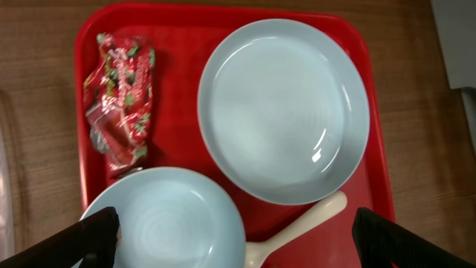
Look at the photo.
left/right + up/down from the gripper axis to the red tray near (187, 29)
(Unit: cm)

The alignment correction needed for the red tray near (187, 29) in the gripper's frame is 4.9 centimeters left and 6.1 centimeters up.

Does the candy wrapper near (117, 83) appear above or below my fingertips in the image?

In the image, the candy wrapper near (117, 83) is above the fingertips.

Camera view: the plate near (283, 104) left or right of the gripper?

To line up with the plate near (283, 104), the gripper must shift right.

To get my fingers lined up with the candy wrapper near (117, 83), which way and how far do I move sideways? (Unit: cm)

The lateral move that lines the hand up with the candy wrapper near (117, 83) is 10.1 centimeters left.

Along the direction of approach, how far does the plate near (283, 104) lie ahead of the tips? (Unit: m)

Projected onto the approach axis, the distance from the fingertips to the plate near (283, 104) comes to 0.173 meters.

